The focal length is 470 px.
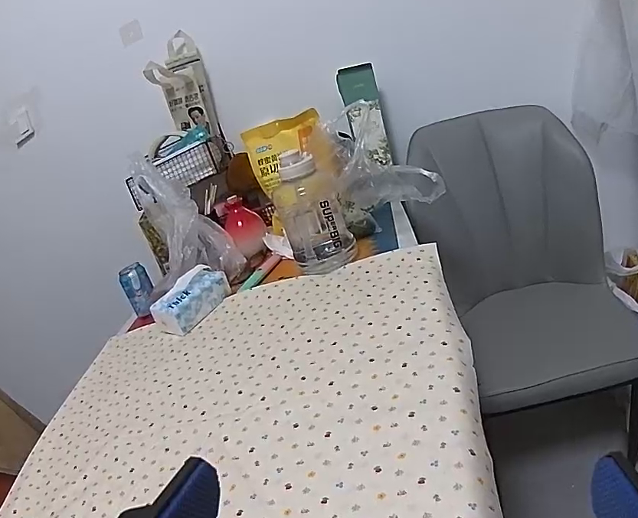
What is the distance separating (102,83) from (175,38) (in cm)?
28.5

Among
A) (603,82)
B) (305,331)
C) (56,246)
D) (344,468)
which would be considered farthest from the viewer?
(56,246)

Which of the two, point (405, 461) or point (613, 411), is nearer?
point (405, 461)

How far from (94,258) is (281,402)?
1.162 metres

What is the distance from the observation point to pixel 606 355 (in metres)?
0.812

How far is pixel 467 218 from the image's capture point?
114.4 centimetres

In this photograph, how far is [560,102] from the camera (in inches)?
44.69

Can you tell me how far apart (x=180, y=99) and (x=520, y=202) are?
0.917m

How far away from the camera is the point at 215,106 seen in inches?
49.09

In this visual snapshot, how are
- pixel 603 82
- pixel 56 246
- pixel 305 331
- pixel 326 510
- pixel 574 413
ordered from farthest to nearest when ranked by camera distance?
1. pixel 56 246
2. pixel 574 413
3. pixel 603 82
4. pixel 305 331
5. pixel 326 510

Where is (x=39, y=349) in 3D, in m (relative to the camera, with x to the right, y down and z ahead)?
(-1.133, 0.308, 1.619)

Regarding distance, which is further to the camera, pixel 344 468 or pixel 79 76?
pixel 79 76

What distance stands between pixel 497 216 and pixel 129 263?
111.7cm

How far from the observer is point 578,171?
39.45 inches

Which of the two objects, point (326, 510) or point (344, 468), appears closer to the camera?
point (326, 510)

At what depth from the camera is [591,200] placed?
99.8 centimetres

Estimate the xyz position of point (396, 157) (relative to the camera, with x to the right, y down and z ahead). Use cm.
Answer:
(20.1, -27.7, 124.2)

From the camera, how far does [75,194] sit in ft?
4.530

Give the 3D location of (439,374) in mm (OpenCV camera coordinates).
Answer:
(131, 127, 494)

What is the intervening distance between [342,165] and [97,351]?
1.229 m

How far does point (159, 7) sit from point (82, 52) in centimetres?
28.2

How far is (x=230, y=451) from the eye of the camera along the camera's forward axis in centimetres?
49.5

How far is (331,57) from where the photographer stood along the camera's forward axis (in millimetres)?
1170
